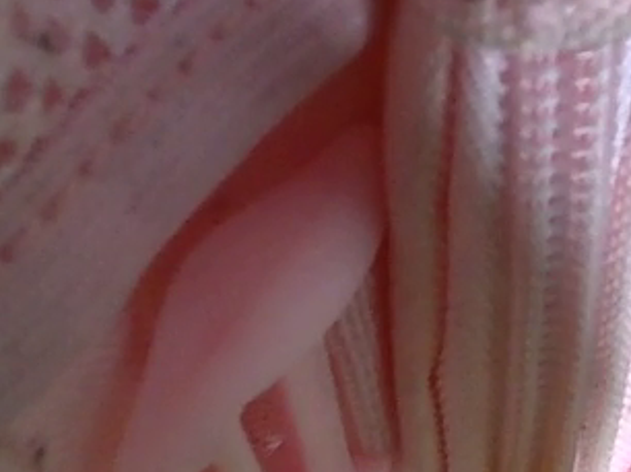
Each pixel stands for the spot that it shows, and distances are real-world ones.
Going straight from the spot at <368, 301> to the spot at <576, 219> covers 1.9 cm.
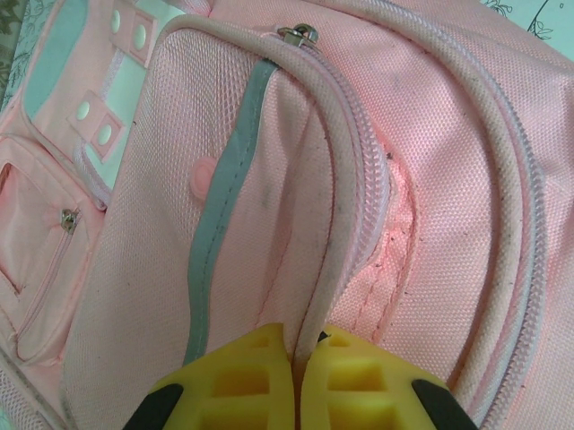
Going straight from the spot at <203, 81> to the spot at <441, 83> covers 8.0 cm.
